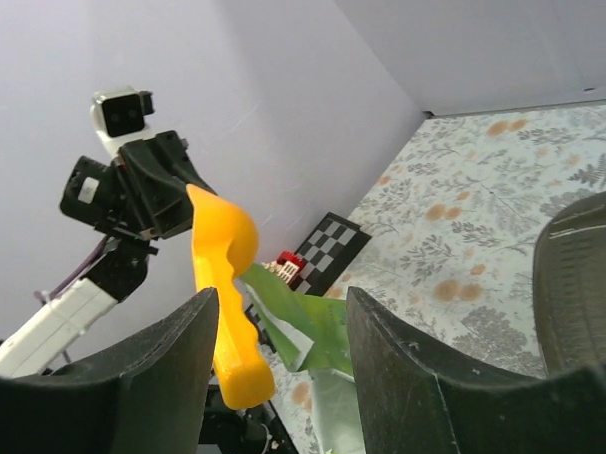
so is the smooth yellow scoop located at x=224, y=232 left of the tool tip or what
Answer yes or no.
Answer:
Yes.
Along the approach axis only, how far from the fingertips to the smooth yellow scoop located at x=224, y=232? Answer in millimetres. A rough figure will do.
Answer:
92
